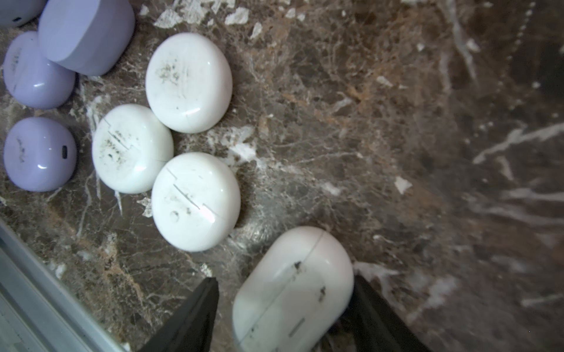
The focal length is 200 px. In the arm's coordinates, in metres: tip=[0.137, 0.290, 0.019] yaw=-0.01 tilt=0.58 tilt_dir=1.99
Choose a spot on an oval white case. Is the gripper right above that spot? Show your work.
Oval white case: at (293, 289)
Spot straight below the gripper: (280, 289)
Offset right in the picture ≈ 0.009 m
Offset up in the picture ≈ 0.006 m
Picture right, in the arm's axes = (cos(yaw), sin(yaw)) = (cos(-0.01), sin(-0.01)) = (1.000, -0.010)
Picture up, in the arm's axes = (-sin(yaw), cos(yaw)) = (0.010, 1.000)
Move = offset right × picture right + offset up × picture up = 0.009 × (1.000, -0.010) + 0.006 × (0.010, 1.000) = (0.009, 0.006) m
Target = tip + move = (0.137, 0.290) + (0.009, 0.006) = (0.146, 0.296) m
Distance to move = √(0.009² + 0.006²) = 0.011 m
Lined up (within 0.02 m)? 0.011 < 0.02, so yes
